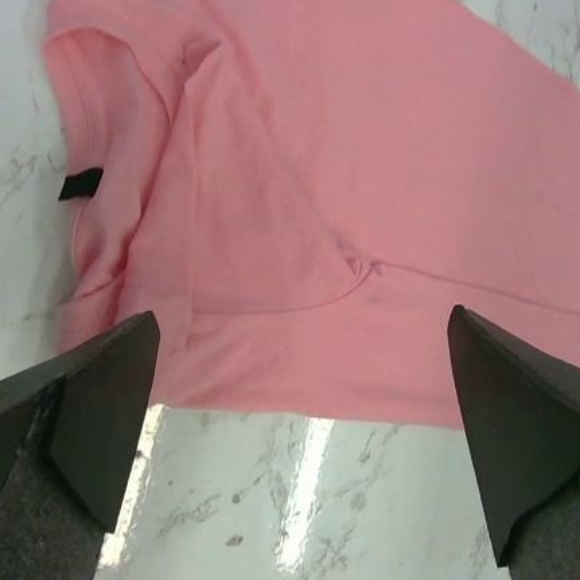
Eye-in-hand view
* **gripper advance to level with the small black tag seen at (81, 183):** 12.3cm
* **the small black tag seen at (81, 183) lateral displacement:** 11.5cm to the left
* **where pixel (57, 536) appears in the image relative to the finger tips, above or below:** below
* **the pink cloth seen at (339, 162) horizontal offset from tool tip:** 2.5cm to the right
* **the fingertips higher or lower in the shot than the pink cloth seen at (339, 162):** lower
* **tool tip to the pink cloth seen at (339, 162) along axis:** 20.0cm
